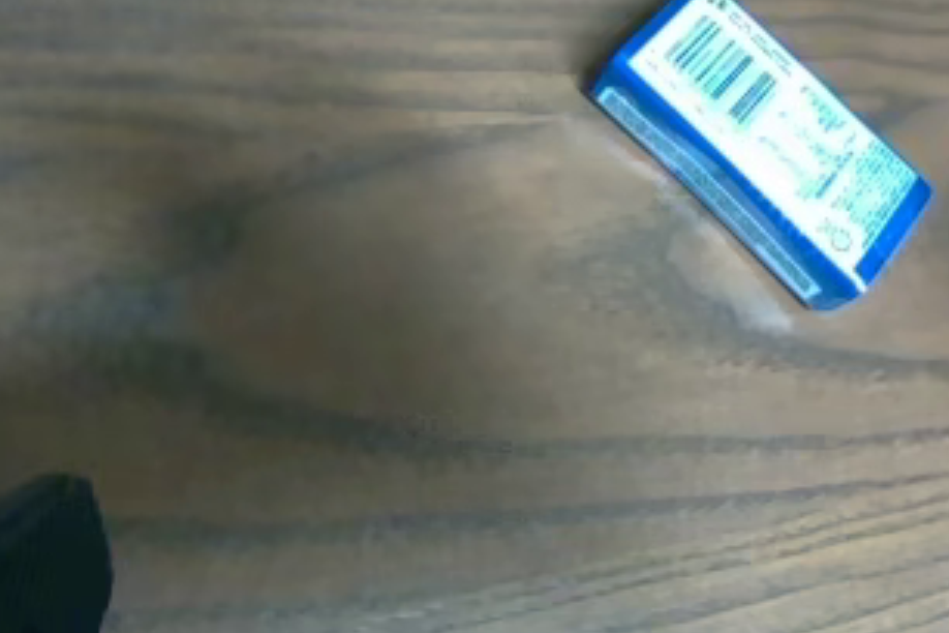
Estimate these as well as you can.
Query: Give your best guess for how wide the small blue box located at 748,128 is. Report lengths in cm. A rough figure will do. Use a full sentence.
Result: In reality, the small blue box located at 748,128 is 4cm wide.
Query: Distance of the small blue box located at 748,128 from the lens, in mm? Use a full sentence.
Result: The z-distance from the camera to the small blue box located at 748,128 is 226mm.
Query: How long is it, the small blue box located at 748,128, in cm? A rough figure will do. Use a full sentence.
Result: The estimated length of the small blue box located at 748,128 is 7cm.
